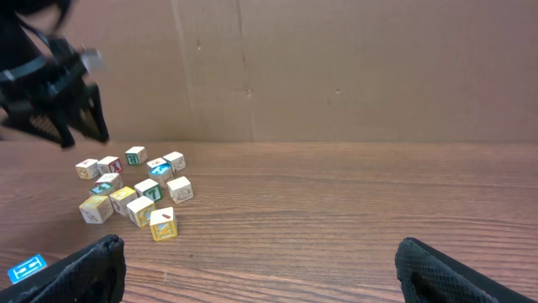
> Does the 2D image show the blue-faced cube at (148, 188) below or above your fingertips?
The blue-faced cube at (148, 188) appears above the fingertips in the 2D image.
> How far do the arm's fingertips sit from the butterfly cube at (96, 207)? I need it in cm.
40.4 cm from the fingertips.
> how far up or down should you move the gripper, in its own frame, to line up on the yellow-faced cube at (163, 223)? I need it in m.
Go 0.168 m down.
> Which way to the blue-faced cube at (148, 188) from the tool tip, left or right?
Hmm, left.
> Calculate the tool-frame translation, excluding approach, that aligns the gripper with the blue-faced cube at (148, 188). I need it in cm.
The gripper should go 19.3 cm to the left and 16.8 cm down.
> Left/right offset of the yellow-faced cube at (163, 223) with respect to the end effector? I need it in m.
Approximately 0.139 m to the left.
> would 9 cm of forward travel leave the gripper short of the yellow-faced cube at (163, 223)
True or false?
True.
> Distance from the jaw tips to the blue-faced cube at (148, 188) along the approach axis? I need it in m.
0.301 m ahead.
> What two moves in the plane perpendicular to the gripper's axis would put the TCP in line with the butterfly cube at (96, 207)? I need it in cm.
The alignment correction needed for the butterfly cube at (96, 207) in the tool frame is 25.6 cm to the left and 17.5 cm down.
